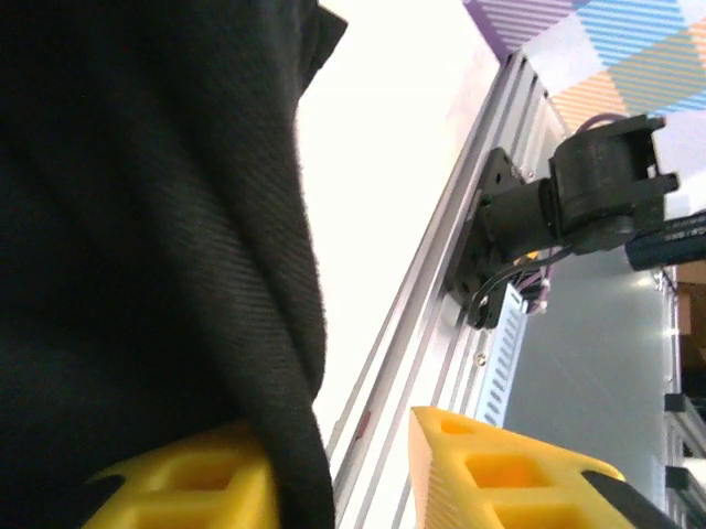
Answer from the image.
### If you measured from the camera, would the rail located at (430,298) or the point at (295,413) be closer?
the point at (295,413)

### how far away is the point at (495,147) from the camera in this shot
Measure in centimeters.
47.2 cm

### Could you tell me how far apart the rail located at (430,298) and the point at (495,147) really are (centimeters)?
22.3 cm

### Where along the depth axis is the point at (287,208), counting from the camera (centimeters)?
6.6 cm

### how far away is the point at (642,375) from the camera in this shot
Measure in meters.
0.615 m

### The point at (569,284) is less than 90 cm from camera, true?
yep

